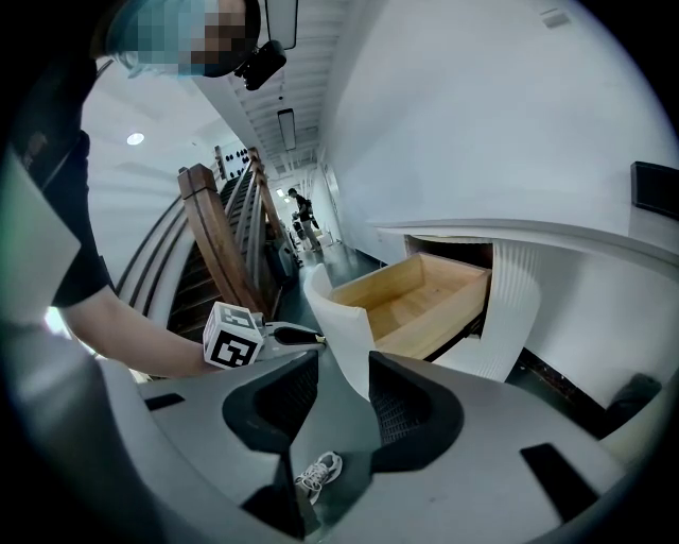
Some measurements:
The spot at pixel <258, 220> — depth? 1.89 metres
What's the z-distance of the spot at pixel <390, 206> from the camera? 1.36 metres
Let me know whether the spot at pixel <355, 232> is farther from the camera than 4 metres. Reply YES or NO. NO
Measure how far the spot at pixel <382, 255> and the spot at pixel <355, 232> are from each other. 0.92 metres
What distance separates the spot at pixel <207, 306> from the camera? 1.34 metres
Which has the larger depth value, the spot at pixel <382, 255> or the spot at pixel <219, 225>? The spot at pixel <382, 255>
